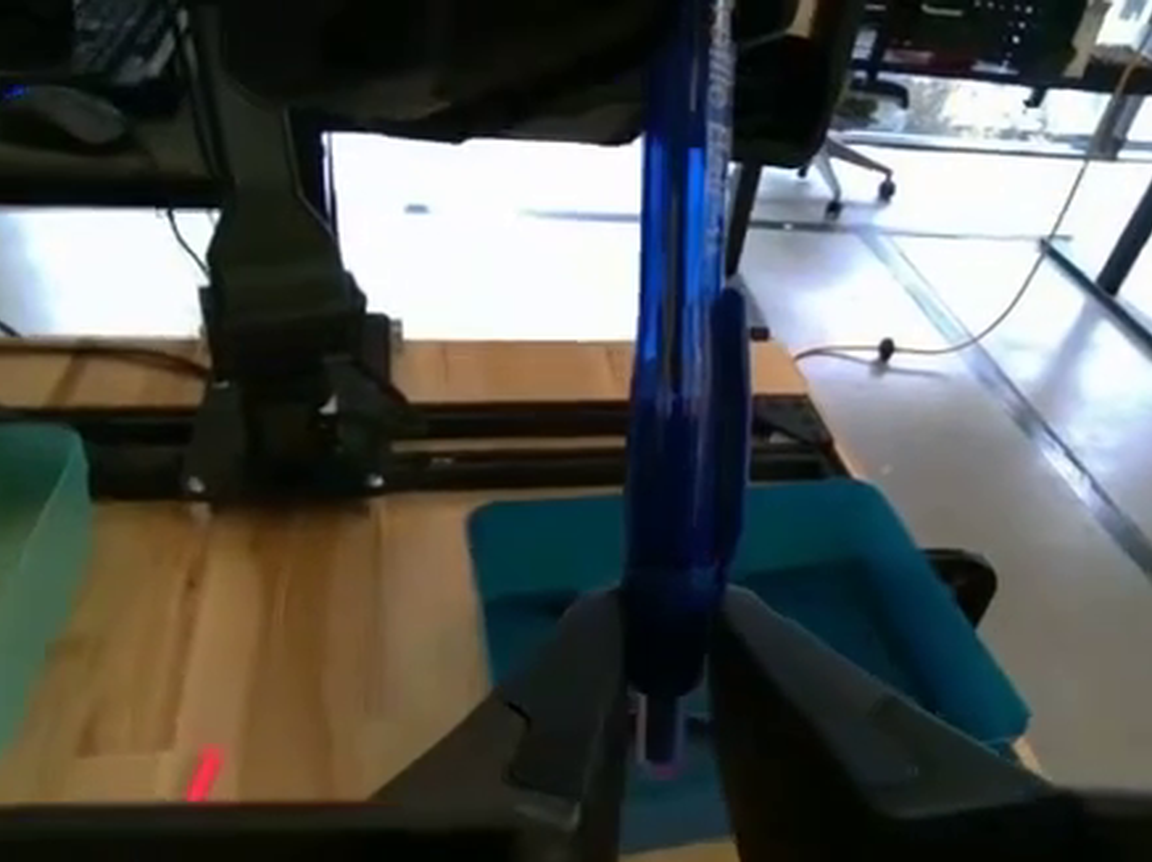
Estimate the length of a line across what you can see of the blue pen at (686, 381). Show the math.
Real size ≈ 1.4 cm
Endpoints: (634, 379), (750, 385)
Apparent size = sqrt((750 - 634)^2 + (385 - 379)^2) = 116 px
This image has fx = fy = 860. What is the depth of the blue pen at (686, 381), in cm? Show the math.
Depth = focal length * real size / apparent size = 860 * 1.4 / 116 = 10.4 cm
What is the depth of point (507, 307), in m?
2.573
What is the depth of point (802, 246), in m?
3.152
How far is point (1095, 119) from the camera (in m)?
3.933
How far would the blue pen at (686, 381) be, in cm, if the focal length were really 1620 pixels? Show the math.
Depth = focal length * real size / apparent size = 1620 * 1.4 / 116 = 19.6 cm
